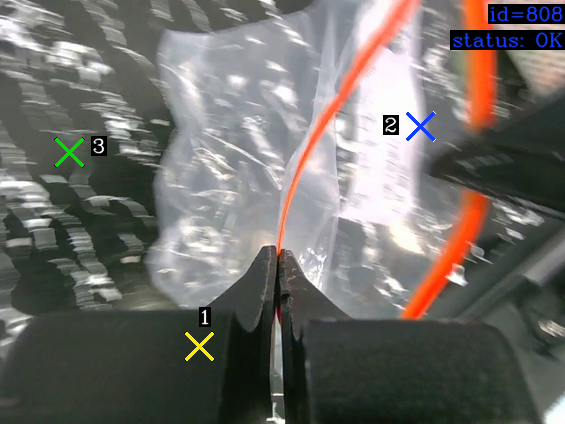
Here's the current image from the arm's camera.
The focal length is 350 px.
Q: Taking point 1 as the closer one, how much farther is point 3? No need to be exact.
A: 27cm
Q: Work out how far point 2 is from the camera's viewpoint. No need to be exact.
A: 36cm
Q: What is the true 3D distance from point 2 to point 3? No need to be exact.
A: 34cm
